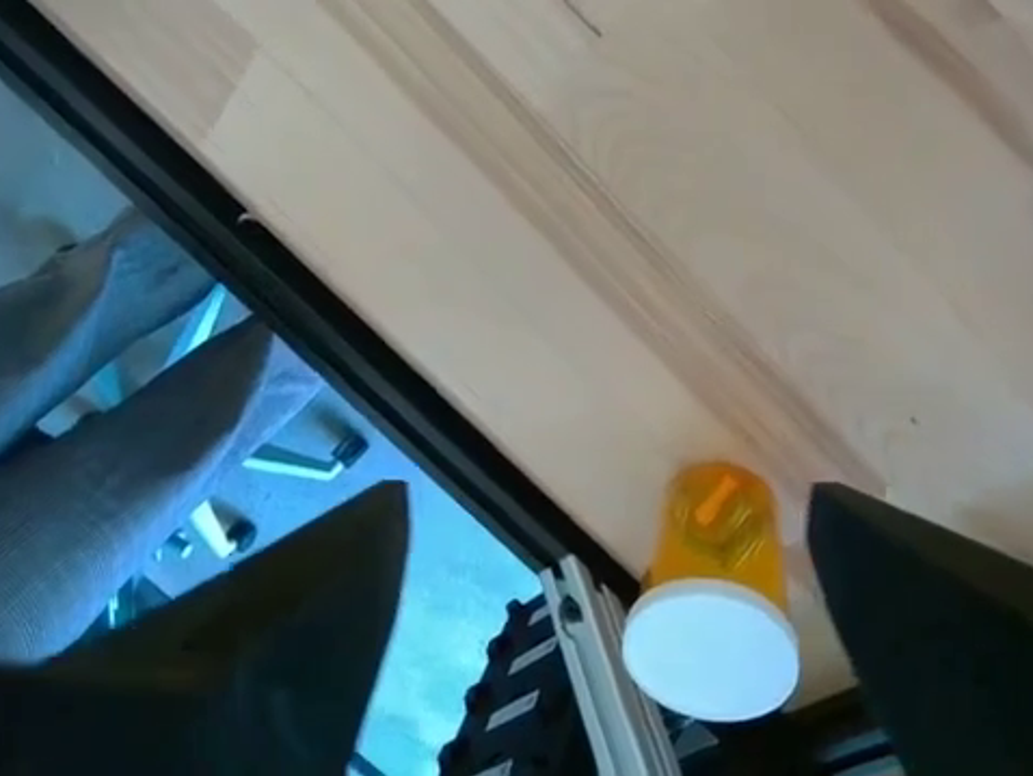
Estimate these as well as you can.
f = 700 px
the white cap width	43 mm
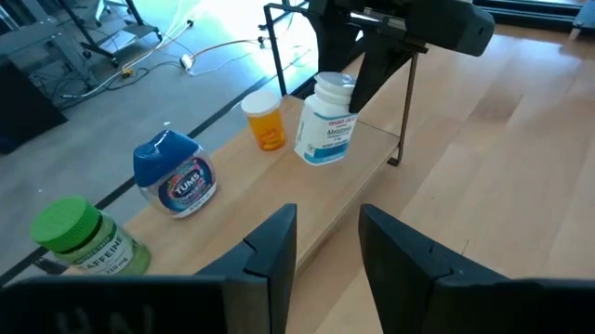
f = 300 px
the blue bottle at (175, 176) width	66 mm
